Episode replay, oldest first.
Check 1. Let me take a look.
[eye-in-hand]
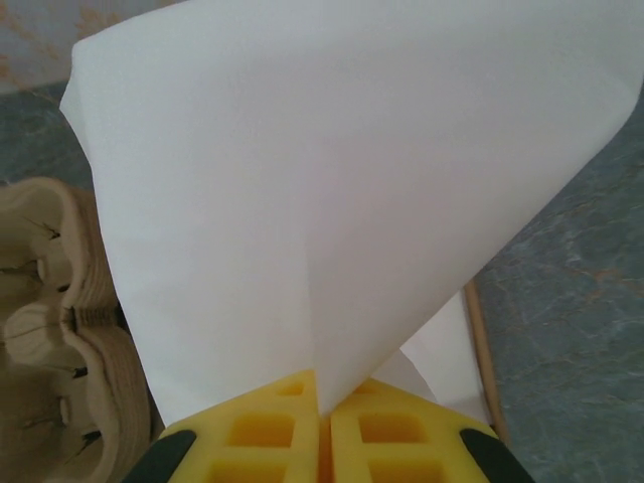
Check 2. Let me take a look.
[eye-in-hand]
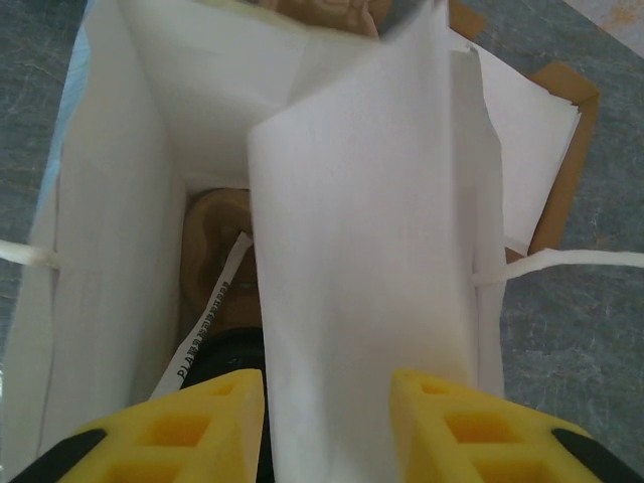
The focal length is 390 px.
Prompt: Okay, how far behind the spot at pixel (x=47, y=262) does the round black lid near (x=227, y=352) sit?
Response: ~13.8 cm

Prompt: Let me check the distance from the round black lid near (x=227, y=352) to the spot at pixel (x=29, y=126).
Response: ~27.8 cm

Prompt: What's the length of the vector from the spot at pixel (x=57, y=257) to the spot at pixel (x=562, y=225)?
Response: ~40.3 cm

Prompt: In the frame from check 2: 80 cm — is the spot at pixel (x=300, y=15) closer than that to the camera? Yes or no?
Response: Yes

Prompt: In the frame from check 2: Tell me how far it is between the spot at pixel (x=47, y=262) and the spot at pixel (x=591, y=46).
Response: ~61.8 cm

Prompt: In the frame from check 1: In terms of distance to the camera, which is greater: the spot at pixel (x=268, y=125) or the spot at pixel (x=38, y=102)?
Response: The spot at pixel (x=38, y=102)

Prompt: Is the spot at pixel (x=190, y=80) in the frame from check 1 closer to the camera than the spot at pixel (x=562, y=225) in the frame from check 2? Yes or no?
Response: Yes

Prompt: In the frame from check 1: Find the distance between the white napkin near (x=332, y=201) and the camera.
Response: ~10.0 cm

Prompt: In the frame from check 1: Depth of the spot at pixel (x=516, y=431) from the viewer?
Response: ~27.3 cm

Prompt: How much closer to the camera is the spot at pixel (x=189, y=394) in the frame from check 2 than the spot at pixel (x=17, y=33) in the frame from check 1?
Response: 28.1 cm

